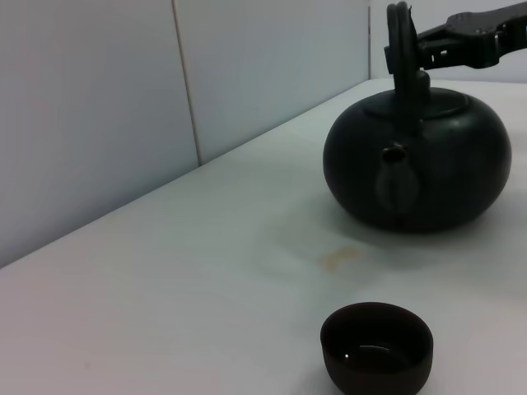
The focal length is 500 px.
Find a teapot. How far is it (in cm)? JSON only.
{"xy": [416, 160], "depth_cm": 32.5}
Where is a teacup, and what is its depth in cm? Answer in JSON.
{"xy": [376, 346], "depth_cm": 26.3}
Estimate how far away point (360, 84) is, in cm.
79.3
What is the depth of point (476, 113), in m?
0.336
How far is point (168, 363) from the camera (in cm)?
27.5
